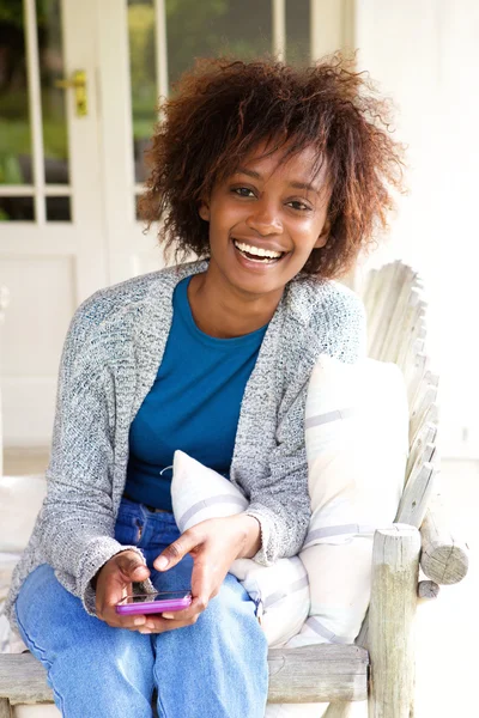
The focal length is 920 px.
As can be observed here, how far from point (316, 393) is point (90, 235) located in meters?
2.67

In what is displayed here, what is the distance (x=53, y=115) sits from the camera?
13.1 feet

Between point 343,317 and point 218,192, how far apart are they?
33 cm

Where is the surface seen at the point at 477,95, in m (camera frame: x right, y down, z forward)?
(0.95, -1.05, 3.69)

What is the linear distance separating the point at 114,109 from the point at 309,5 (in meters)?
0.93

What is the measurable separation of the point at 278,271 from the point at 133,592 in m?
0.61

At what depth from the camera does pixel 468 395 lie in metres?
3.92

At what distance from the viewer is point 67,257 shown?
4.08 metres

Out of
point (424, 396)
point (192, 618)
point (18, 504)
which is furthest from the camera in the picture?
point (18, 504)

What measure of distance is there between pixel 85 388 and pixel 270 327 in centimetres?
35

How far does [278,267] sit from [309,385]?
0.22 metres

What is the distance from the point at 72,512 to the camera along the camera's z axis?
1534 millimetres

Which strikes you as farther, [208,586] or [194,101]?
[194,101]

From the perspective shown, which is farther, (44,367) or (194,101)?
(44,367)

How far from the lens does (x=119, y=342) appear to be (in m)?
1.63

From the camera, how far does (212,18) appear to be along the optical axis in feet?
12.7

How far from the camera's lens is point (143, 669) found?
4.41ft

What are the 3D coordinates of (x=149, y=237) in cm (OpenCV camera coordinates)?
(-40, -54, 407)

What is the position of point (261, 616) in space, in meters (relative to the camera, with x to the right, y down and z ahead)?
(0.03, 0.40, 1.43)

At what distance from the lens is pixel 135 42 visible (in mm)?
3910

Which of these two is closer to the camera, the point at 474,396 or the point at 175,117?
the point at 175,117

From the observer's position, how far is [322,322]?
1697 mm

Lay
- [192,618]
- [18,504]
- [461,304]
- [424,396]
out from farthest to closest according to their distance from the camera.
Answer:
1. [461,304]
2. [18,504]
3. [424,396]
4. [192,618]
